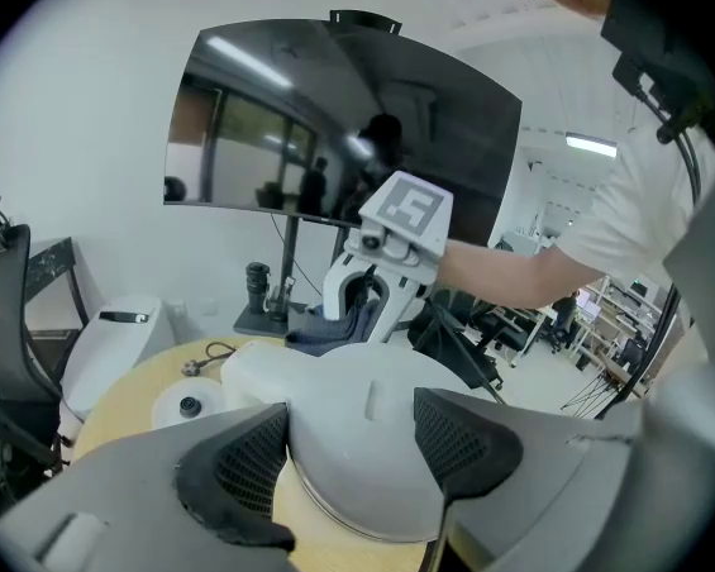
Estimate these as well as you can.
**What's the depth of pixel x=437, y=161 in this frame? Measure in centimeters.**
I'd say 54.7cm.

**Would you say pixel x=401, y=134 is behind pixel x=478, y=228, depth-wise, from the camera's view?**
no

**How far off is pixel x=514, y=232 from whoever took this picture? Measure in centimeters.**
The depth is 230.7cm.

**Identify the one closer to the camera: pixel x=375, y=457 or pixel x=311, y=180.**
It looks like pixel x=375, y=457 is nearer.

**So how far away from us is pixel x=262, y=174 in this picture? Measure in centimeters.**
About 51.3cm.

